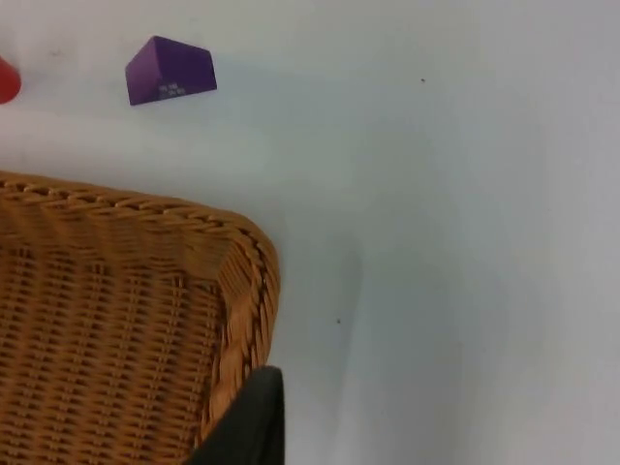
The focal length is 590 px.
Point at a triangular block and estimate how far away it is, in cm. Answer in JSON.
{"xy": [170, 71], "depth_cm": 37.1}
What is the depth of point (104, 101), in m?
0.399
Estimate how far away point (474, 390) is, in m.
0.346
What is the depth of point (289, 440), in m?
0.344
